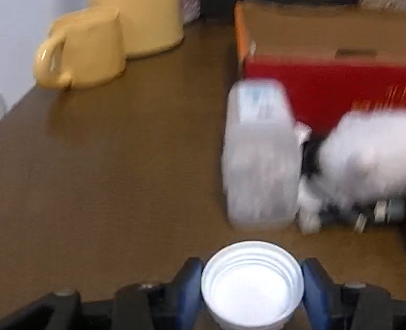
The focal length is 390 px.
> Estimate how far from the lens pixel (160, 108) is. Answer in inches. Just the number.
15.5
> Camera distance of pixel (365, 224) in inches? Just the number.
9.1
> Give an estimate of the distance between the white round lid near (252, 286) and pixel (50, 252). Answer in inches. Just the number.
6.3
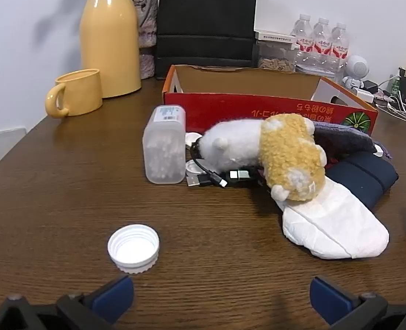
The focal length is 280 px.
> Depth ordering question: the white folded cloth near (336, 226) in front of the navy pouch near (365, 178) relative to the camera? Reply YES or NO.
YES.
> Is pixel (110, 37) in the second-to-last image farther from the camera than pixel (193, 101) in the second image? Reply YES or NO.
YES.
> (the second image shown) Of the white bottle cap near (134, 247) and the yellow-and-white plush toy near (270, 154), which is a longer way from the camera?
yellow-and-white plush toy
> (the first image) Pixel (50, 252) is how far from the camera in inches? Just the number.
9.3
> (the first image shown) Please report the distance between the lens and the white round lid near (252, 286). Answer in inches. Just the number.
5.1
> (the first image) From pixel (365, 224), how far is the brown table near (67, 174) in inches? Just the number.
9.1
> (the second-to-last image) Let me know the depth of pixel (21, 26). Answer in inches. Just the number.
32.0
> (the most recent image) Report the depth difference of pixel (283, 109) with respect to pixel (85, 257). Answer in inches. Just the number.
6.2
